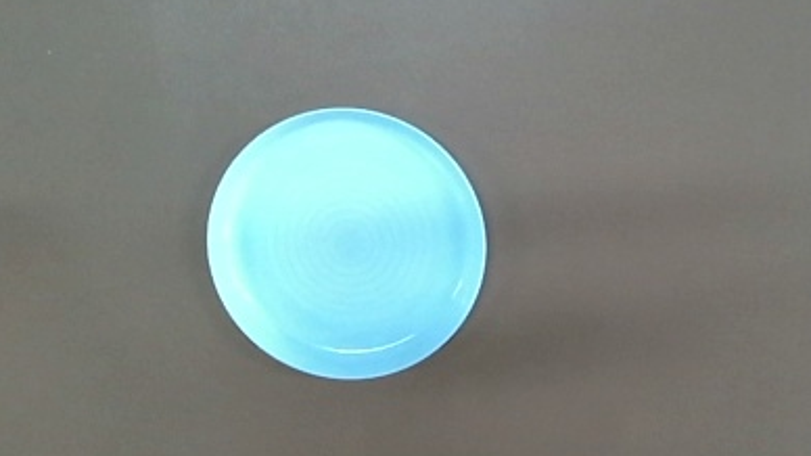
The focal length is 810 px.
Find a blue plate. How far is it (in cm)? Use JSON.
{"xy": [348, 222], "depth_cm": 54.5}
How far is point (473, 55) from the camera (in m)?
0.525
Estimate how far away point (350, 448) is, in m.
0.592
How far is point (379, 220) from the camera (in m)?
0.545
